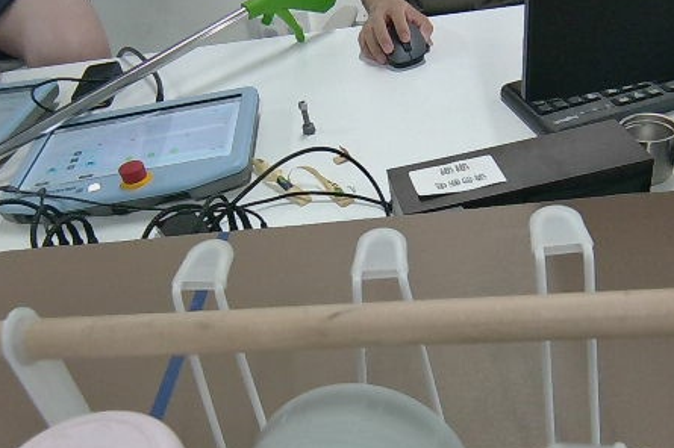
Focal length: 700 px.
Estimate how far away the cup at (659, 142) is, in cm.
73.4
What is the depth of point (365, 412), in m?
0.203
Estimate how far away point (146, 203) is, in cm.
78.7
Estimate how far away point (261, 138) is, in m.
0.895
